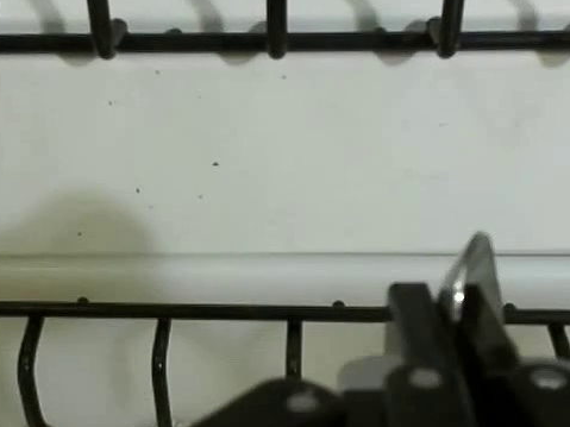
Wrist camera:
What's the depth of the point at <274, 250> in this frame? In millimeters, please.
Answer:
385
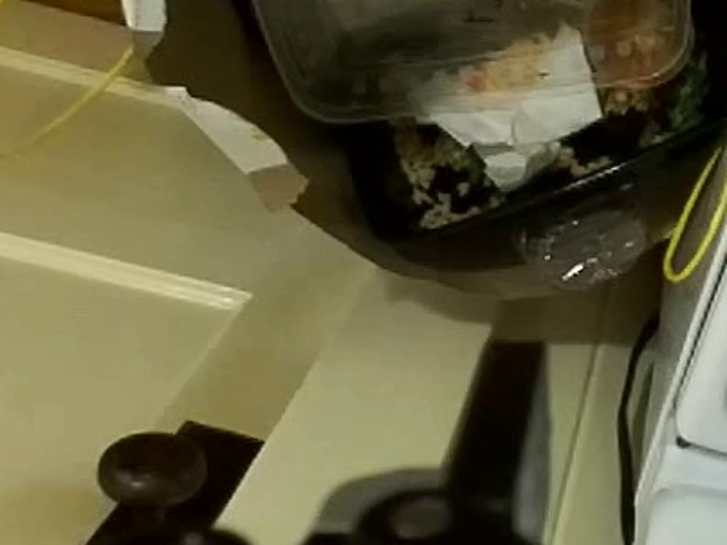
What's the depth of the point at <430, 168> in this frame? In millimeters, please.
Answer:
773
